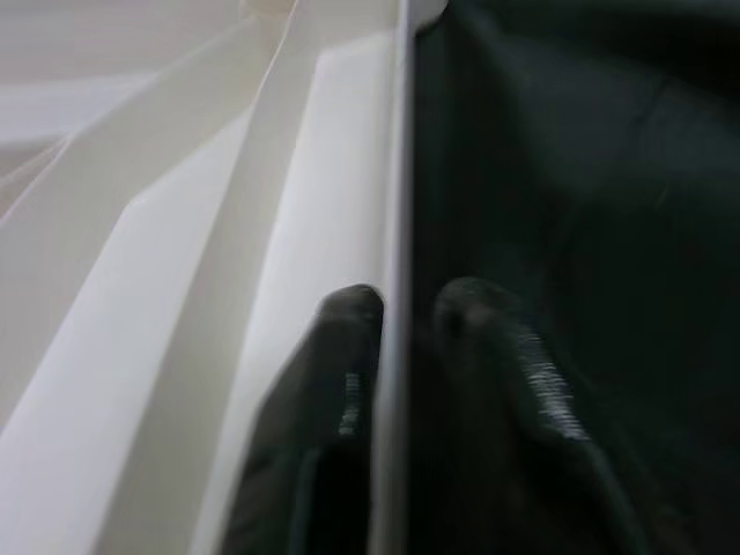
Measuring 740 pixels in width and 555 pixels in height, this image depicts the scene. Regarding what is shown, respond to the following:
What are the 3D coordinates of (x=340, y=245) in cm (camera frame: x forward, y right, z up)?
(15.0, -1.0, 1.1)

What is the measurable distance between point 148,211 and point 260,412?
5.42 inches

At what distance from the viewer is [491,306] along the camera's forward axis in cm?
7.8

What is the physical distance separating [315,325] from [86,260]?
0.393ft

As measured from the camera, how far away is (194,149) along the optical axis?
0.187m

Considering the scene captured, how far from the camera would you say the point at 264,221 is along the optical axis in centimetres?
16.0

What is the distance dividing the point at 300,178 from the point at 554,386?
136 mm

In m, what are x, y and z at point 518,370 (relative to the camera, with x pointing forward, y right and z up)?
(0.064, 0.020, -0.012)

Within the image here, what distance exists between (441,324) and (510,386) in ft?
0.102

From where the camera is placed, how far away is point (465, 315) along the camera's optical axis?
83mm

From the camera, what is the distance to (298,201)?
0.549 feet

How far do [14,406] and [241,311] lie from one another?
6.6cm

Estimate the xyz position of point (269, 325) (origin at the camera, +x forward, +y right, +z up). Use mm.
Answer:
(133, -29, -13)

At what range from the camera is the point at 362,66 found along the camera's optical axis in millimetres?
207

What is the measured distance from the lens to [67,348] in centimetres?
14.1

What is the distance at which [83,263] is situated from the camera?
0.158m

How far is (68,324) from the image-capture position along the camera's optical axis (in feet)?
0.481

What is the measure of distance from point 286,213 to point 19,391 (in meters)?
0.095
